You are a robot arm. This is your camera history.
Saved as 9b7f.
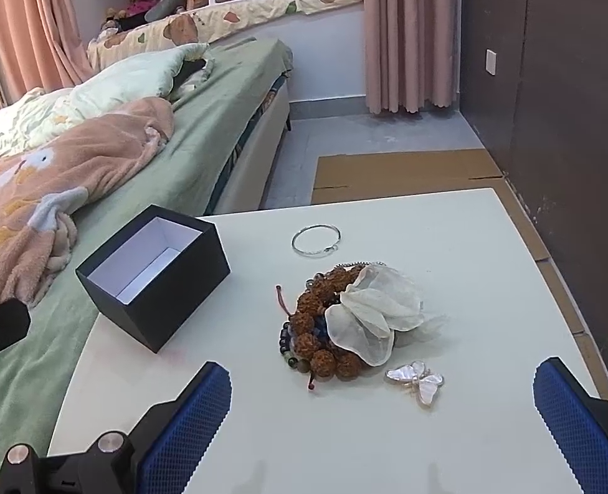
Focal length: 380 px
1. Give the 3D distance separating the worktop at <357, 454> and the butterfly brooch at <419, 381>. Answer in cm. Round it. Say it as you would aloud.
seven centimetres
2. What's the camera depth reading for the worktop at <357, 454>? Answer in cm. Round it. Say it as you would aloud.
twenty-two centimetres
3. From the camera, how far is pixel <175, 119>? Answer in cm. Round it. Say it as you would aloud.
eighty-four centimetres
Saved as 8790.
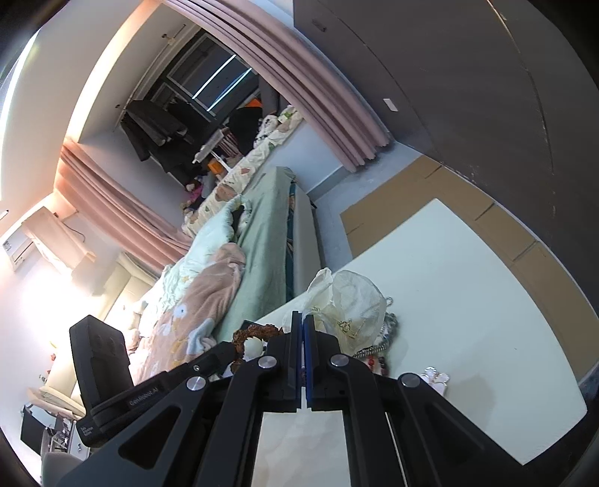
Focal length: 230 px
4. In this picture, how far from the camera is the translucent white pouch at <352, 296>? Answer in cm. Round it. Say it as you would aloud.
fourteen centimetres
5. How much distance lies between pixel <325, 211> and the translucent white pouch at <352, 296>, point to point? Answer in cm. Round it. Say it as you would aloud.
one hundred fifty-six centimetres
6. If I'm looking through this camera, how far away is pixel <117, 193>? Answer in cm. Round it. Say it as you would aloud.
one hundred sixty-four centimetres
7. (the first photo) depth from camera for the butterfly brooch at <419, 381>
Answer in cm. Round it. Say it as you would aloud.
twenty-five centimetres
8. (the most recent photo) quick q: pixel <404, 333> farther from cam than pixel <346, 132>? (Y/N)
N
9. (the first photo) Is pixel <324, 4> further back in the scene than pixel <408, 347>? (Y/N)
Y
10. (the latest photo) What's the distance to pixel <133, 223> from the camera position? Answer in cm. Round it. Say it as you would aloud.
one hundred eighty-one centimetres
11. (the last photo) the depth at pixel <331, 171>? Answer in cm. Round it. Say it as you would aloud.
one hundred seventy-five centimetres
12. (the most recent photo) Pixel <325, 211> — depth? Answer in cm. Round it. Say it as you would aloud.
one hundred sixty-five centimetres
